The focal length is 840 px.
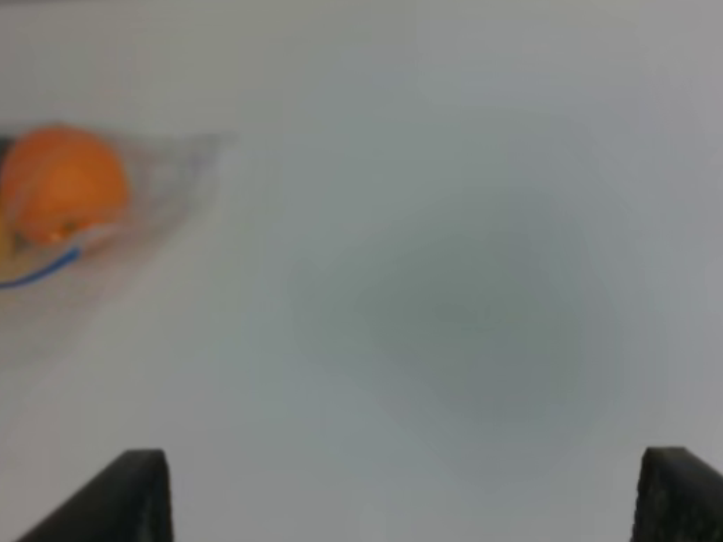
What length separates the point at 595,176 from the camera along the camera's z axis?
1.742 feet

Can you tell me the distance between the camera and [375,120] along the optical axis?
596mm

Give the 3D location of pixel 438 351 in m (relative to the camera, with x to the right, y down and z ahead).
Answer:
(0.043, 0.045, 0.469)

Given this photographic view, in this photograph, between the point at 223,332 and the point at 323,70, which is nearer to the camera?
the point at 223,332

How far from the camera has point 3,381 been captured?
0.508 metres

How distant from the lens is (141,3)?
2.399 feet

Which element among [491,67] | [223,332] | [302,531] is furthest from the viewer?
[491,67]

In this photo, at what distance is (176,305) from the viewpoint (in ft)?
1.707

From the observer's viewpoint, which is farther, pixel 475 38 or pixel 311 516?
pixel 475 38

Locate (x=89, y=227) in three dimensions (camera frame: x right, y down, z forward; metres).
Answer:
(-0.169, -0.027, 0.527)

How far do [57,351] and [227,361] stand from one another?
110 mm

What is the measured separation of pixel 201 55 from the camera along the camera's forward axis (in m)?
0.674

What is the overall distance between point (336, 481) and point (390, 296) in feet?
0.394

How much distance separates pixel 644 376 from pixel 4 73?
0.554m

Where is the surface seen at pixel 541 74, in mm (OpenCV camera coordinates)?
(127, -138, 598)

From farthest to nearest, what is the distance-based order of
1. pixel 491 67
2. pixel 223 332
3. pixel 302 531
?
pixel 491 67 > pixel 223 332 > pixel 302 531

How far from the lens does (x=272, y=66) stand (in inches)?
25.67

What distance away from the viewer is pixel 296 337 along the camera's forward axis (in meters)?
0.491

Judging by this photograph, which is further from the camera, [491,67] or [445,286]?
[491,67]

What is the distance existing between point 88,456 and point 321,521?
0.141 metres

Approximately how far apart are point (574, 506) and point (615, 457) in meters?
0.034

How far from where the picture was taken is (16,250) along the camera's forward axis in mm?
524

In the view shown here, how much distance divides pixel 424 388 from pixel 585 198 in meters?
0.164
